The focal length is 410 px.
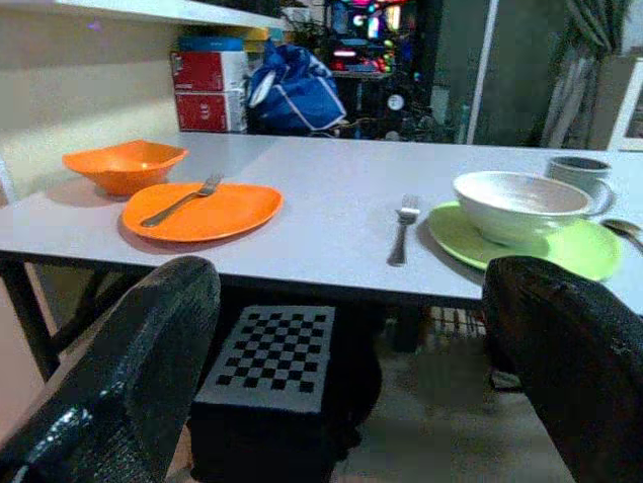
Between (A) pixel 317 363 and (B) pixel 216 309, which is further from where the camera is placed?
(A) pixel 317 363

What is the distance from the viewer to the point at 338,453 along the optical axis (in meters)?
0.92

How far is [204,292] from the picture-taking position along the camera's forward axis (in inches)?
3.56

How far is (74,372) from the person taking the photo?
59mm

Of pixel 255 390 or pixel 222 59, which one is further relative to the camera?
pixel 222 59

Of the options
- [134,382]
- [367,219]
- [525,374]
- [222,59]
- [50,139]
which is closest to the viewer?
[134,382]

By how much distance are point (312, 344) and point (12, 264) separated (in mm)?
622

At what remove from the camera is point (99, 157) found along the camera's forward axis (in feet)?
2.30

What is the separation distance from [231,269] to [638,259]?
455 millimetres

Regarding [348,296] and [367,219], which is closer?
[348,296]

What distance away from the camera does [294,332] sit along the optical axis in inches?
40.58

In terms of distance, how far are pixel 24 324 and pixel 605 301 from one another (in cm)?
75.1

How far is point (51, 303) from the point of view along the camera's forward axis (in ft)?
2.48

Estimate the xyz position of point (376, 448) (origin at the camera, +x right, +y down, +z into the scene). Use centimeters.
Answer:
(12.9, 49.2, 97.8)

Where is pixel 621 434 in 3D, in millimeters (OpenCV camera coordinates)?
(45, 29, 62)

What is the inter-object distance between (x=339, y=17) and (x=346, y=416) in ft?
4.30

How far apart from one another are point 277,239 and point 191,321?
0.42 meters

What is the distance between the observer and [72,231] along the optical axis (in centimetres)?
53.1

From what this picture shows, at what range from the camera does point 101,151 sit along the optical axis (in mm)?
712

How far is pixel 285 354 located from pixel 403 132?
0.73m

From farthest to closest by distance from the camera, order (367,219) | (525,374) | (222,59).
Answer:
(222,59)
(367,219)
(525,374)

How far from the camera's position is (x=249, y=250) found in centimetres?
47.9

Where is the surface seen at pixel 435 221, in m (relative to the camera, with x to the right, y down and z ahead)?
(0.147, -0.026, 0.530)
